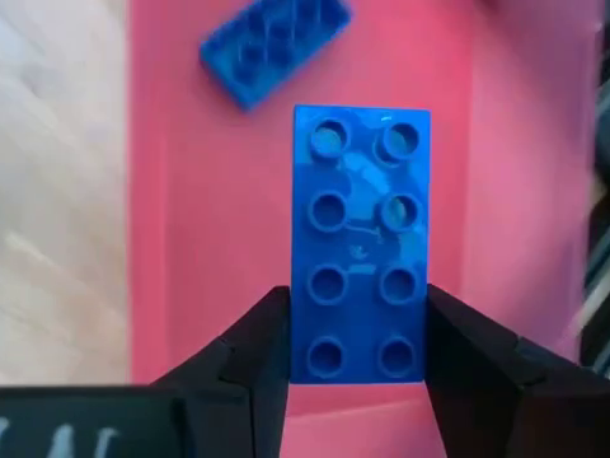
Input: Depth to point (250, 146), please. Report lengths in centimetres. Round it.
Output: 19 cm
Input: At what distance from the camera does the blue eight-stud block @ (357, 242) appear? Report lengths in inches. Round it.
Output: 4 in
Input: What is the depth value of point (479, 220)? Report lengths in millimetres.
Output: 221 mm
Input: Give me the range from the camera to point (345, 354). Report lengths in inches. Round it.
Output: 3 in
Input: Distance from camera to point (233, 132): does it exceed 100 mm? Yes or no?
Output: Yes
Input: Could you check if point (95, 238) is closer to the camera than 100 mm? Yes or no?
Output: No
